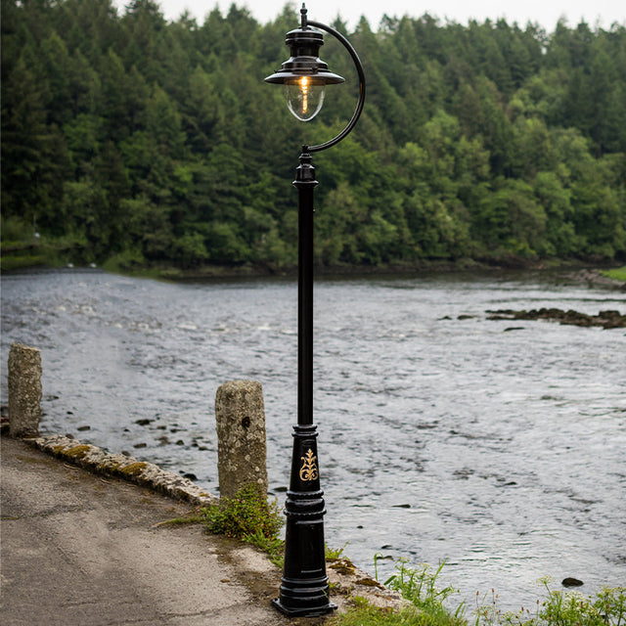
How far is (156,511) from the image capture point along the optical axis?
8.93 m

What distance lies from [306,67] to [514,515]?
24.1ft

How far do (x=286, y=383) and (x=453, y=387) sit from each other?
4396mm

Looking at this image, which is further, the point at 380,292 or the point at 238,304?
the point at 380,292

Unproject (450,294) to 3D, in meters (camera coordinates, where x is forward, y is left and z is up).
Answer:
(59.50, -9.28, 1.22)

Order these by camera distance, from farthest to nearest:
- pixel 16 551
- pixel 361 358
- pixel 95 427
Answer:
pixel 361 358
pixel 95 427
pixel 16 551

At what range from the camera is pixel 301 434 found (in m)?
6.77

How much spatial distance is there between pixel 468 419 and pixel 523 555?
26.0 ft

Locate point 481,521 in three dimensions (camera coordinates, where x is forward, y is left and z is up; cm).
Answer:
(1152, -221, -273)

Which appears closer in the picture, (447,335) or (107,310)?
(447,335)

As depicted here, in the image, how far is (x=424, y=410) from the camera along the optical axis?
19.2 meters

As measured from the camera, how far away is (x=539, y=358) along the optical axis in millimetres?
27109

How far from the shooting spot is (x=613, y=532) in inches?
434

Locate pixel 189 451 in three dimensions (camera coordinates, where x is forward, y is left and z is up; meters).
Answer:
(15.45, 2.17, -2.43)

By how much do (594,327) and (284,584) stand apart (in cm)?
3139

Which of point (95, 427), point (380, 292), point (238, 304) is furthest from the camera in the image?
point (380, 292)

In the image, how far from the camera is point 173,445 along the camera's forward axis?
1589 centimetres

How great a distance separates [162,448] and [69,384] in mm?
8096

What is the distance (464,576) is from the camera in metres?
9.59

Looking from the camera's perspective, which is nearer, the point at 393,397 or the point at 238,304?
the point at 393,397

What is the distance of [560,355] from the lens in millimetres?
27672

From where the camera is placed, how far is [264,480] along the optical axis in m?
8.84

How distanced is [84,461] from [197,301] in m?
43.0
